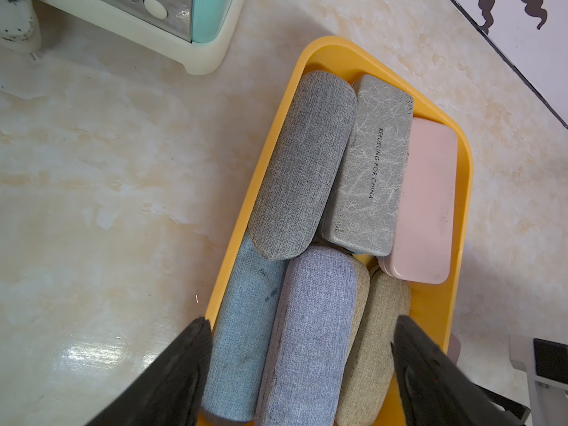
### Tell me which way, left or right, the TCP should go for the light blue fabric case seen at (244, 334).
left

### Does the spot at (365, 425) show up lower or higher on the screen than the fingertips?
lower

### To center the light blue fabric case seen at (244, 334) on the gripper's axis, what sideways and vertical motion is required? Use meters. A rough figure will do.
left by 0.04m / down by 0.11m

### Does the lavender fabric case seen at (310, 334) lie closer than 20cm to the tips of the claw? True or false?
true

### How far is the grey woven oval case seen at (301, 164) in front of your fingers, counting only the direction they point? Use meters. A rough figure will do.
about 0.13m

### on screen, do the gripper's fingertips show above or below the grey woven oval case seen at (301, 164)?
below

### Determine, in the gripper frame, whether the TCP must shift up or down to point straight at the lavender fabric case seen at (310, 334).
down

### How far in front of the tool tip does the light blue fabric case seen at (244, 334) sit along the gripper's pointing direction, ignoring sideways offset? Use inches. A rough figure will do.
about 3in

